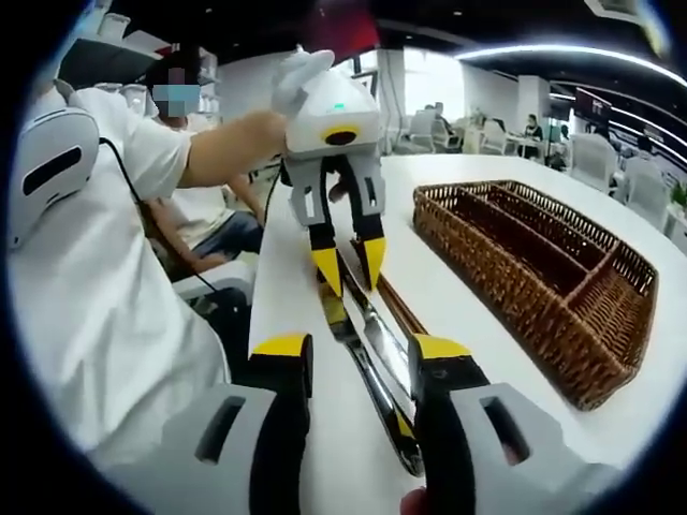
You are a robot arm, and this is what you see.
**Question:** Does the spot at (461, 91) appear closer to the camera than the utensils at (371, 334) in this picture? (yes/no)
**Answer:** no

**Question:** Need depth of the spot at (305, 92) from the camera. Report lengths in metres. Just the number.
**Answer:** 0.126

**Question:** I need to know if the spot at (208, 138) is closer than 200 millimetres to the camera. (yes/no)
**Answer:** no

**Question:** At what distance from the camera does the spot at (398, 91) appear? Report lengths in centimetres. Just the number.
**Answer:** 336.6

